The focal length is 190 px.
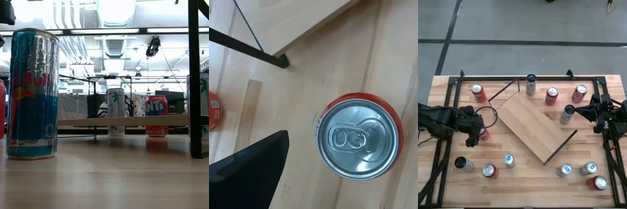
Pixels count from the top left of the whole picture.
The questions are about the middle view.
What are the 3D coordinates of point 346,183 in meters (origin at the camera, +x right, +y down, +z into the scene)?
(0.044, 0.105, 0.243)

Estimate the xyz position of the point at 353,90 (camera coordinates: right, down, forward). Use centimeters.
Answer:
(5.3, -1.9, 24.3)

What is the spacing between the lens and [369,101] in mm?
121

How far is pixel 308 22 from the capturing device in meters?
0.21

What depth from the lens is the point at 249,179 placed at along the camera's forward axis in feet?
0.24

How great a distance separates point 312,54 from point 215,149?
0.20 m

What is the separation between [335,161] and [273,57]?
0.508 ft

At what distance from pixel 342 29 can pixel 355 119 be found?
166 millimetres

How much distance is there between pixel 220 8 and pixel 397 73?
10.96 inches

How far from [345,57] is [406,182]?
178 millimetres

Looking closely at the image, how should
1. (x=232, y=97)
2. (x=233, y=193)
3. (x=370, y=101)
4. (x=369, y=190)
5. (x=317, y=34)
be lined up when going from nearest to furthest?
(x=233, y=193) < (x=370, y=101) < (x=369, y=190) < (x=317, y=34) < (x=232, y=97)

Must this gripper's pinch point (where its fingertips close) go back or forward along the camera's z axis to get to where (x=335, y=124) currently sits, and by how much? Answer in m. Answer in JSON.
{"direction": "forward", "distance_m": 0.020}

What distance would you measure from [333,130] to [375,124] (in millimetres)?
28

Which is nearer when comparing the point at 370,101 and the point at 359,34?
the point at 370,101

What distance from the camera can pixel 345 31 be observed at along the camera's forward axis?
0.25 m

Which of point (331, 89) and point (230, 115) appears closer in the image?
point (331, 89)

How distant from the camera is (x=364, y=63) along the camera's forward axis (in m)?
0.24

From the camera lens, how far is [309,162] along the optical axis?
25.9 centimetres

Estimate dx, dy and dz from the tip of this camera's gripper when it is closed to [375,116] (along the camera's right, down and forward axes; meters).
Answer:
(0.016, -0.012, 0.013)

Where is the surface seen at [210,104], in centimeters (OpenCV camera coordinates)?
(-13.9, 0.0, 27.9)

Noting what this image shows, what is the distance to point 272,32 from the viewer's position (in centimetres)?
22.8

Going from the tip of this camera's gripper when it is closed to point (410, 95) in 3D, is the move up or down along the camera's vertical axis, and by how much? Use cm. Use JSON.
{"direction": "up", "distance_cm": 3.1}

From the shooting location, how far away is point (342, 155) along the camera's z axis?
0.12 meters

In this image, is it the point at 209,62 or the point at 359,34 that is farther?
the point at 209,62

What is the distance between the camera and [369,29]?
23.8cm

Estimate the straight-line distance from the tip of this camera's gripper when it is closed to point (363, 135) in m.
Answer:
0.01

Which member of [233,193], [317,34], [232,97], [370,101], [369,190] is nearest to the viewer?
[233,193]
